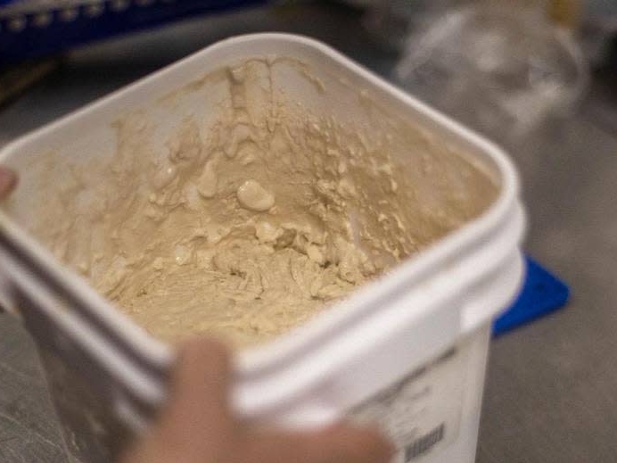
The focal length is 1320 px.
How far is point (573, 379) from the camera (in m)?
0.86
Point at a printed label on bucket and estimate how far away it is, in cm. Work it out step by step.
Position in the image: (420, 408)
Edges: (387, 436), (465, 351)
Size in pixels = √((465 − 387)² + (436 − 351)²) = 115 px
Actual size ≈ 5.5 cm
Depth = focal length × actual size / size in pixels = 1320 × 5.5 / 115 = 63.1 cm
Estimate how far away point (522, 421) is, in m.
0.84
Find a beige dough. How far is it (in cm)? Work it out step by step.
Position in the image: (254, 210)
Edges: (46, 242), (486, 173)
Size in pixels = √((486 − 46)² + (242 − 173)²) = 445 px
Actual size ≈ 25.7 cm
Depth = focal length × actual size / size in pixels = 1320 × 25.7 / 445 = 76.2 cm
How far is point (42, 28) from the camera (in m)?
1.05
